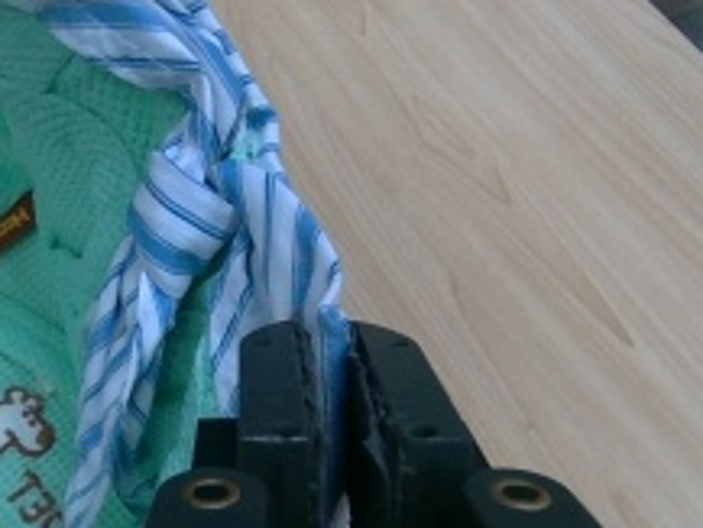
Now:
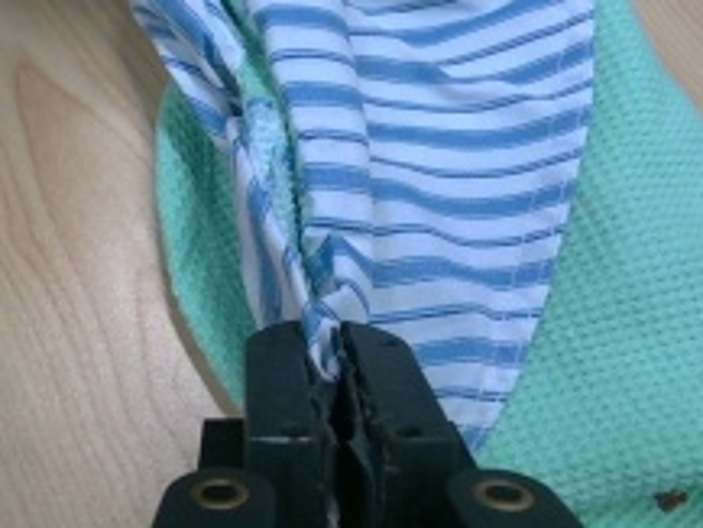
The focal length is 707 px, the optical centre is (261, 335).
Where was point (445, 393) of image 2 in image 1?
out of view
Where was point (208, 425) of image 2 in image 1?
on the gripper
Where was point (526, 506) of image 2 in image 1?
on the gripper
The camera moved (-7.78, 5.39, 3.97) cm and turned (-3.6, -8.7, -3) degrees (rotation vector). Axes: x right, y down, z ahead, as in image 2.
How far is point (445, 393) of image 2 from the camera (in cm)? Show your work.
Same point in image 1: out of view, so can't triangulate
Depth by eye: about 11.6 cm
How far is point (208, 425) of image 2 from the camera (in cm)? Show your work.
Same point in image 1: it moves with the camera, so can't triangulate
Depth by eye: about 8.5 cm
